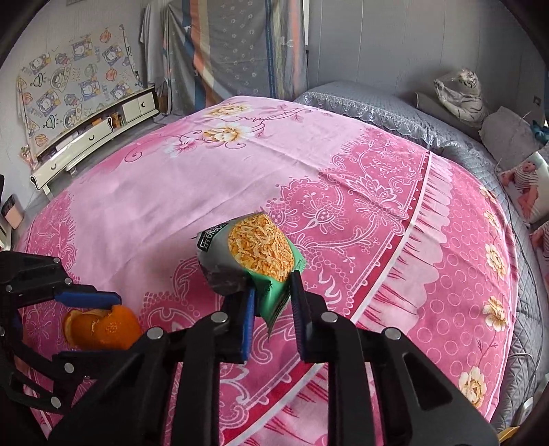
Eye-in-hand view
What's the depth of the spot at (252, 84) in this frame in meters? 1.61
Is the spot at (121, 87) set back farther from the camera than the spot at (389, 112)? Write 1 for yes and 0 for no. 1
What's the depth of the spot at (442, 202) in this frame in meters? 0.21
what's the gap in depth from the spot at (289, 253) to the spot at (218, 211)
(Unit: meters) 0.09
How far do you reckon the spot at (442, 202) is from the spot at (252, 84) in meters? 1.90
